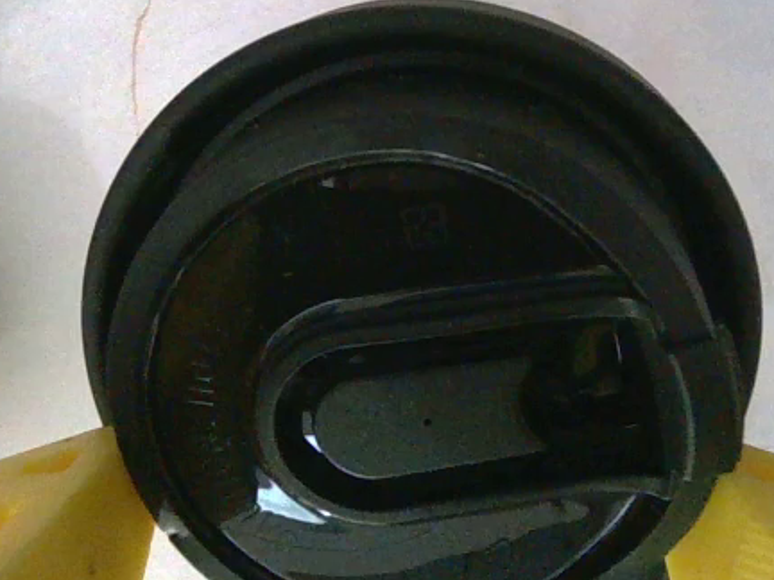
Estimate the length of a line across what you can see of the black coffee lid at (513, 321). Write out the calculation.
Real span ≈ 8.8 cm
Opposite edges: (84, 318), (758, 324)
Span in pixels = sqrt((758 - 84)^2 + (324 - 318)^2) = 674 px
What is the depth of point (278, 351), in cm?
8.1
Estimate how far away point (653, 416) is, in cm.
8.0
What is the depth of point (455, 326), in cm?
7.8
